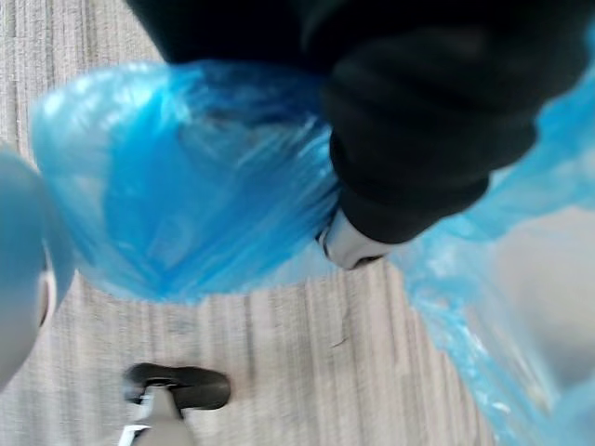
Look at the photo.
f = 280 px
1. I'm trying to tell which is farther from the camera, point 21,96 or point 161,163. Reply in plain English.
Checking point 21,96 against point 161,163, the farther from the camera turns out to be point 21,96.
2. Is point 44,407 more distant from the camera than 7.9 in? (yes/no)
Yes.
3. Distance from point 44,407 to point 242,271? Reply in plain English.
Straight-line distance, point 242,271 to point 44,407: 22.9 in.
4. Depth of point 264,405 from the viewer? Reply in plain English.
From where the picture was taken, point 264,405 is about 21.7 in away.
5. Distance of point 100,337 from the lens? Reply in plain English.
Relative to the camera, point 100,337 sits at a depth of 18.6 in.
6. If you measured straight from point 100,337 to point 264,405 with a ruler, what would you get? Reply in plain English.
Point 264,405 lies at a distance from point 100,337 of about 12.5 in.
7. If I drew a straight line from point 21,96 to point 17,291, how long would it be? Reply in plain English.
The 3D distance between point 21,96 and point 17,291 comes to 21.7 in.
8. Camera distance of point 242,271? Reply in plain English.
From where the picture was taken, point 242,271 is about 4.1 in away.
